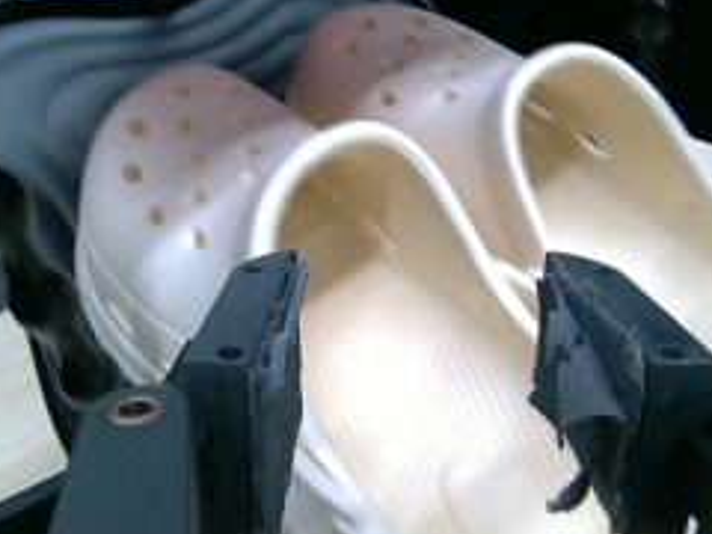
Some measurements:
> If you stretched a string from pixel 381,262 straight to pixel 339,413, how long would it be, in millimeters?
It's about 50 mm.
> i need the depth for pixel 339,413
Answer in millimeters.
About 192 mm from the camera.
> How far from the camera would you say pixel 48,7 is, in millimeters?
Looks like 326 mm.
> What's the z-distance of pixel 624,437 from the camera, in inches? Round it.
3 in or so.
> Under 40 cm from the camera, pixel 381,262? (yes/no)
Yes
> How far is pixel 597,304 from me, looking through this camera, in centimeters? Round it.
Maybe 9 cm.
